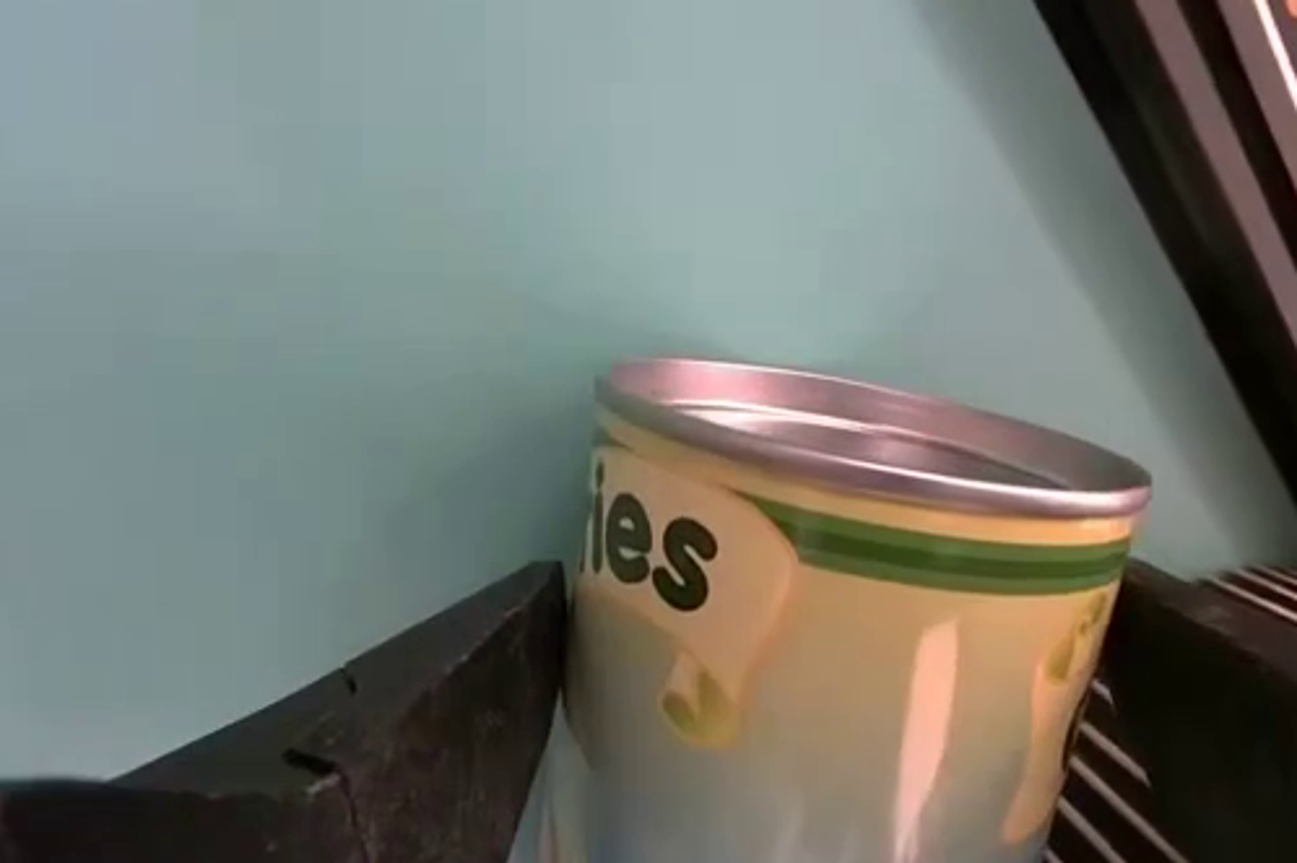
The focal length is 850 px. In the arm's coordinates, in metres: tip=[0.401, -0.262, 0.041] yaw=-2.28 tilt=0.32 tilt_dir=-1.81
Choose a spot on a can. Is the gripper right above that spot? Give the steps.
Can: pixel (856, 554)
Going straight down, the gripper lands at: (857, 609)
Gap right in the picture ≈ -0.013 m
Gap up in the picture ≈ 0.018 m
Picture right, in the arm's axes = (cos(yaw), sin(yaw)) = (cos(-2.28), sin(-2.28)) = (-0.651, -0.759)
Picture up, in the arm's axes = (-sin(yaw), cos(yaw)) = (0.759, -0.651)
Move = gap right * picture right + gap up * picture up = -0.013 * (-0.651, -0.759) + 0.018 * (0.759, -0.651) = (0.022, -0.002) m
Goal = tip + move = (0.401, -0.262) + (0.022, -0.002) = (0.423, -0.264) m
Distance to move = sqrt(0.022^2 + (-0.002)^2) = 0.022 m
Lined up (within 0.02 m)? 0.022 >= 0.02, so no
